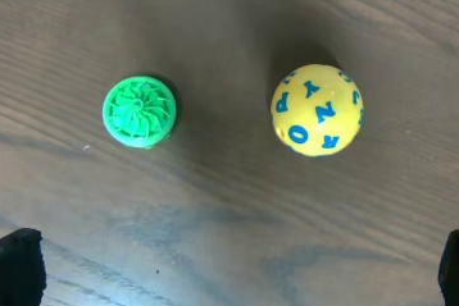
Q: If this photo were mirrored side-to-side, on which side of centre would the green ridged toy be: left or right?
A: right
Q: If the image were mirrored left-to-right, which side would the green ridged toy be on relative to the yellow ball, left or right?
A: right
